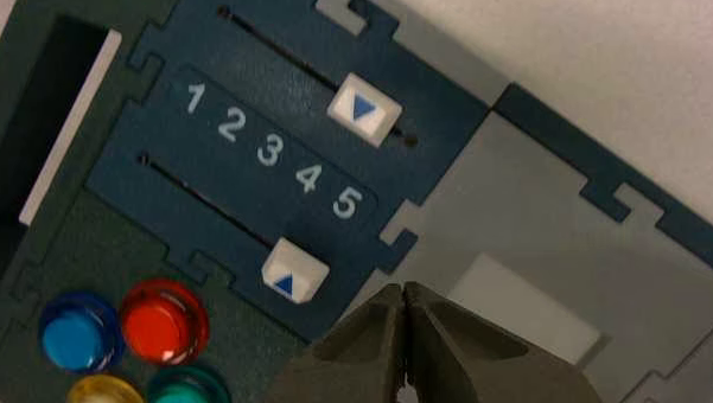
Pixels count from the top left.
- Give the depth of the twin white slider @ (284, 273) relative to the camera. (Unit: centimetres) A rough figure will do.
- I'd estimate 15 centimetres.
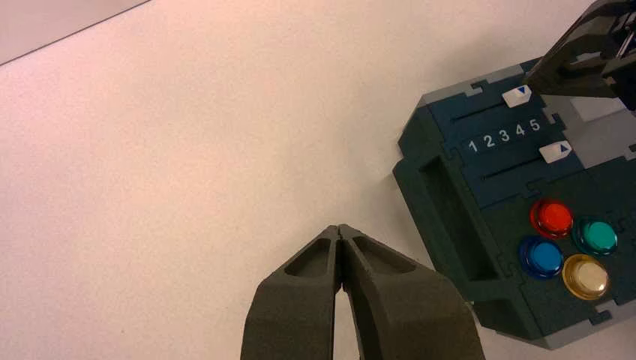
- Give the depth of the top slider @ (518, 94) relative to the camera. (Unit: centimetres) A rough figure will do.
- I'd estimate 27 centimetres.
